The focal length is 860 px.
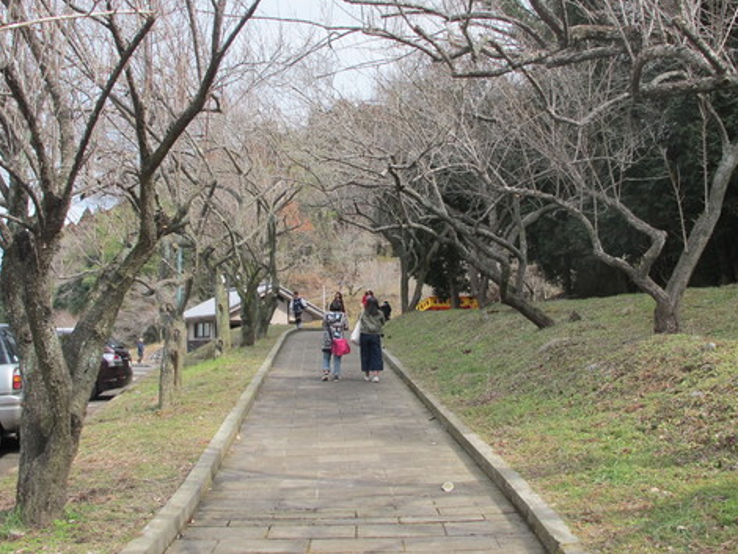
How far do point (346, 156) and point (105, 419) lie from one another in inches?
243

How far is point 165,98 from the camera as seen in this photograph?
32.2ft

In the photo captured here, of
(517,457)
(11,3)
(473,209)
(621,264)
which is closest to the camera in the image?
(11,3)

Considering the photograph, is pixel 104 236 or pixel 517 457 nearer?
pixel 517 457

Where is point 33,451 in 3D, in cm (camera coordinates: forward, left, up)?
(626, 243, -126)

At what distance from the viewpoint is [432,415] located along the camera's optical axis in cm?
1197

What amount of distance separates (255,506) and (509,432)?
124 inches

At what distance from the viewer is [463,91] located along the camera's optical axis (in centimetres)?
1425

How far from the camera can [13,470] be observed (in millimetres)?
9323

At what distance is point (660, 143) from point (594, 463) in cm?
1238

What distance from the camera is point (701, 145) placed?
17074 millimetres

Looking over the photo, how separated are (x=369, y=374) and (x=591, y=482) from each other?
32.9 feet

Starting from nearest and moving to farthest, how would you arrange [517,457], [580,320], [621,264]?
[517,457], [621,264], [580,320]

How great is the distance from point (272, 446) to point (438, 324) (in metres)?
16.1

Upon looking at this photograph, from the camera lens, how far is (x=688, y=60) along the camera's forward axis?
24.4 ft

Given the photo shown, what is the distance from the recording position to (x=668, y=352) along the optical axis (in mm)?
9665

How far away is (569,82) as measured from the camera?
14496 millimetres

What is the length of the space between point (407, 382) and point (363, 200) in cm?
939

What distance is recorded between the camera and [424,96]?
1525cm

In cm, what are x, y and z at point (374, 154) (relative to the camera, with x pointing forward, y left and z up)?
(1564, -10, 223)

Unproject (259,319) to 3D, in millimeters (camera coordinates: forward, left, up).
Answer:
(30442, 3851, -1491)

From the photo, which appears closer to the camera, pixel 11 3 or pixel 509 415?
pixel 11 3

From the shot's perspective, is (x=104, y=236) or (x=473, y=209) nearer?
(x=104, y=236)
